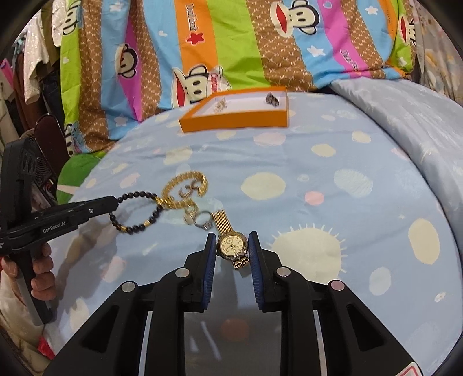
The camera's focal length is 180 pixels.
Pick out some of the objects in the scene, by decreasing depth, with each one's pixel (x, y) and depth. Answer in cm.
1. gold earring: [220, 106]; 41.5 cm
2. orange box: [246, 108]; 38.6 cm
3. gold bracelet: [200, 184]; 21.7 cm
4. black bead bracelet: [136, 228]; 18.7 cm
5. silver ring: [207, 225]; 17.1 cm

